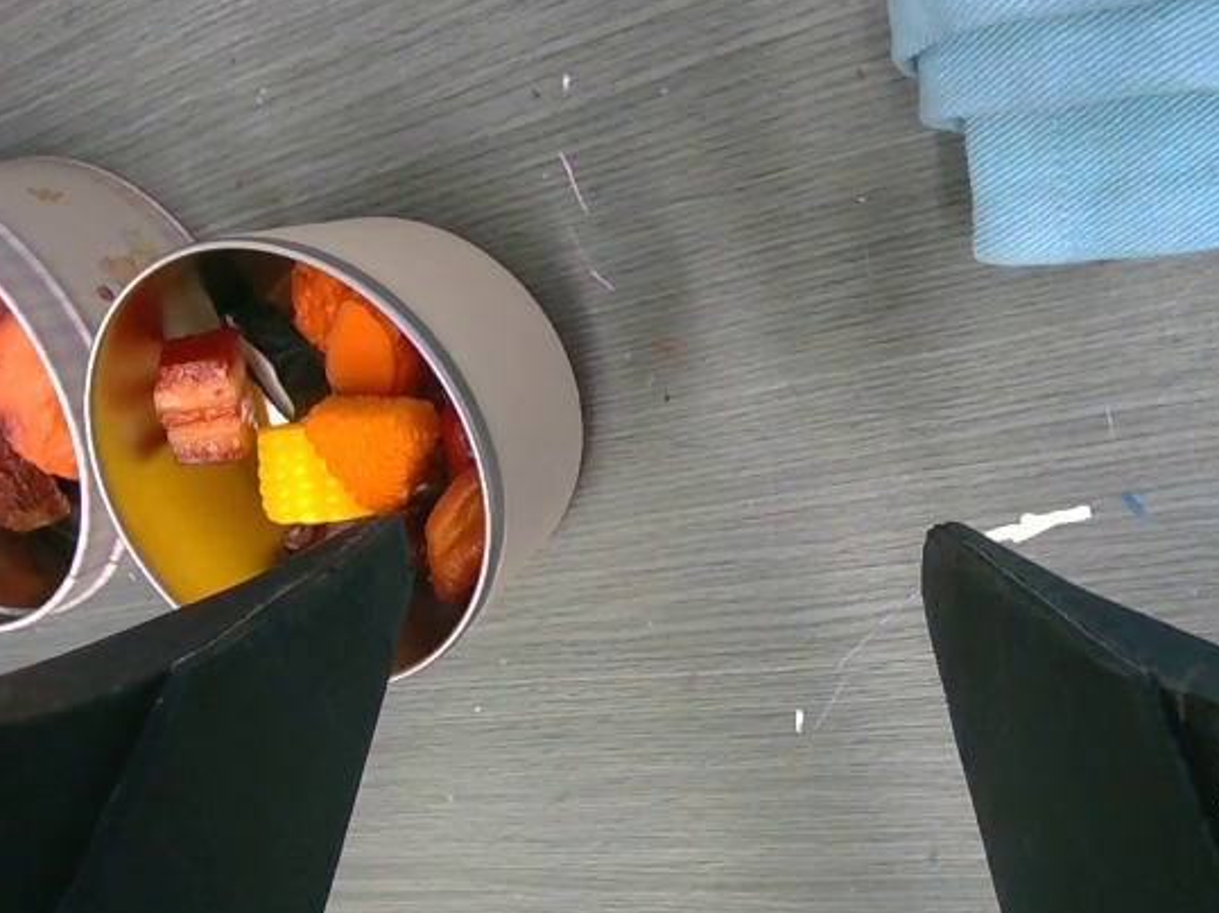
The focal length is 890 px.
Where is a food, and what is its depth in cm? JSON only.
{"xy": [202, 394], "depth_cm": 22.8}
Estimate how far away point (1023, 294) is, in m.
0.216
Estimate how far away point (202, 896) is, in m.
0.086
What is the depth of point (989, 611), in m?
0.118
